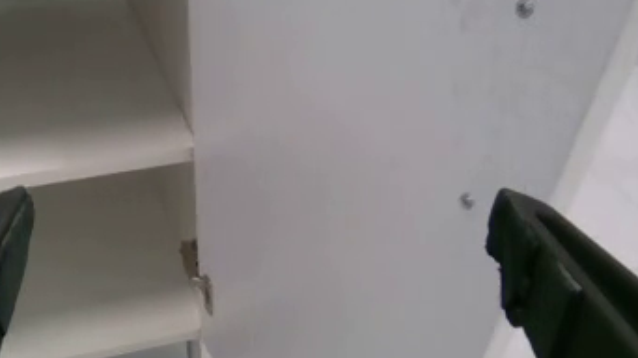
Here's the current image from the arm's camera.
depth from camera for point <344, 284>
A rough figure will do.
17 inches
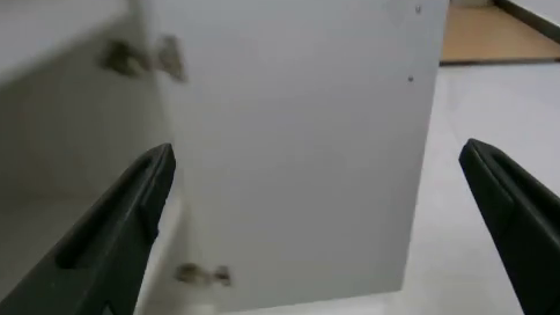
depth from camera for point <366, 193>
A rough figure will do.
25 inches
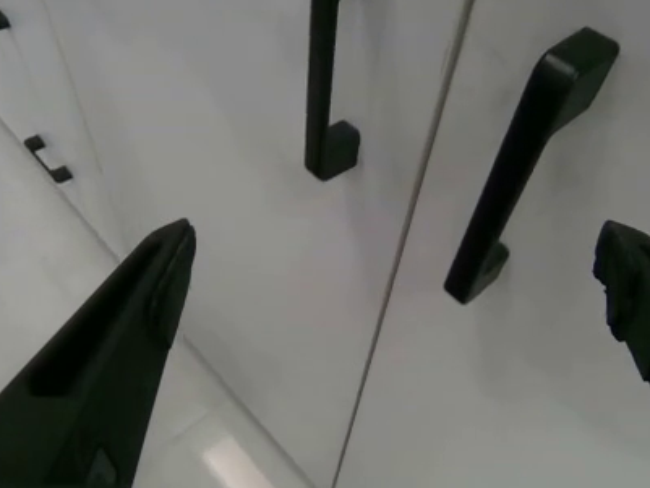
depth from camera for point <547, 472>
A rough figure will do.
9 inches
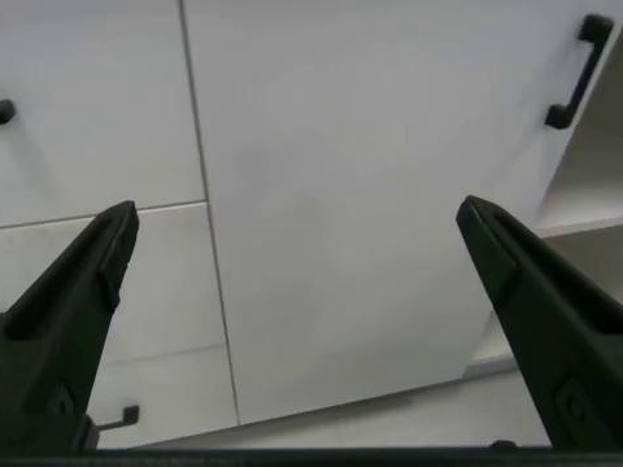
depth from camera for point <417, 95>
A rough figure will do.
16 inches
